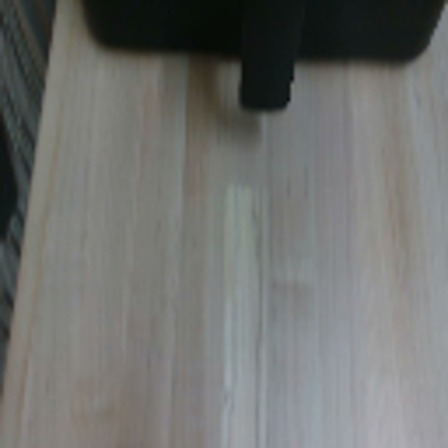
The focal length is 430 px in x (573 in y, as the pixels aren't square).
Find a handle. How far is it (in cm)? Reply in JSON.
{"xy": [267, 71], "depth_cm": 28.4}
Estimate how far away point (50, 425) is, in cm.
29.1
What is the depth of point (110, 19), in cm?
34.4
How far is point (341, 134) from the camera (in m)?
0.350
